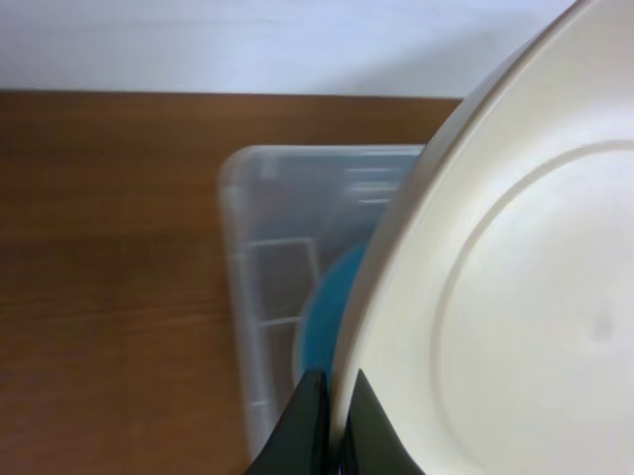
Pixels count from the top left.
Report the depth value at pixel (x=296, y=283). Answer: Close to 39.0cm.
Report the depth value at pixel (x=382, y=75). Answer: Close to 47.5cm.
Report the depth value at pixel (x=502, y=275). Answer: Close to 12.7cm.
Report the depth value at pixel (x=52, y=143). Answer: Close to 39.2cm.
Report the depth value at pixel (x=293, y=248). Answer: Close to 40.1cm.
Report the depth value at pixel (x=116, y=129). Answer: Close to 41.2cm.
